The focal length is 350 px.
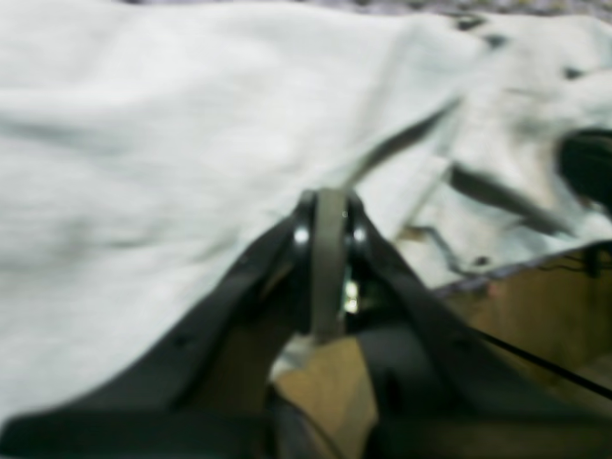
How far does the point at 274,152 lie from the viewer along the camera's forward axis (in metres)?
0.160

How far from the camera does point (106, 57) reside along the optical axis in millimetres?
135

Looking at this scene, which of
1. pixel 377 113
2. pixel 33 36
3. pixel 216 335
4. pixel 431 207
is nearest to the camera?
pixel 216 335

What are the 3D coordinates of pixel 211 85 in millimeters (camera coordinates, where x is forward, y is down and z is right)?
(145, -59, -38)

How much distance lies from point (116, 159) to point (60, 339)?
0.079 m

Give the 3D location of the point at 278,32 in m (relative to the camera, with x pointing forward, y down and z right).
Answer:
(0.154, -0.087, -0.012)

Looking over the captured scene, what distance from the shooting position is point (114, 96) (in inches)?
5.07

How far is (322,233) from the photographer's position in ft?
0.321

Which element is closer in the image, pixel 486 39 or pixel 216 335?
pixel 216 335

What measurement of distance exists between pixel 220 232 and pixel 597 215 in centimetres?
30.0

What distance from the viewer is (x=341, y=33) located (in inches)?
6.42

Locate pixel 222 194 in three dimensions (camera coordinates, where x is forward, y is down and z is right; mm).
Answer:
(156, -16, -37)

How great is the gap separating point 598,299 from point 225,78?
2.256 metres

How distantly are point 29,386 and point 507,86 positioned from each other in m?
0.284

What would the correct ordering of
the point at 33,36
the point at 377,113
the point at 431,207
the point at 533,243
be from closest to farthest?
the point at 33,36
the point at 377,113
the point at 431,207
the point at 533,243

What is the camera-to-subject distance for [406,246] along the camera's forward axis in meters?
0.214

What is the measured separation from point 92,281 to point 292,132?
4.26 inches

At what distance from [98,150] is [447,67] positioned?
6.74 inches

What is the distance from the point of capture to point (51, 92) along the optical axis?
124mm

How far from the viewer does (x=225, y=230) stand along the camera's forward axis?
6.48 inches

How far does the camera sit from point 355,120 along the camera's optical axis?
0.172m

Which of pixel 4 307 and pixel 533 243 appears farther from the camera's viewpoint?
pixel 533 243
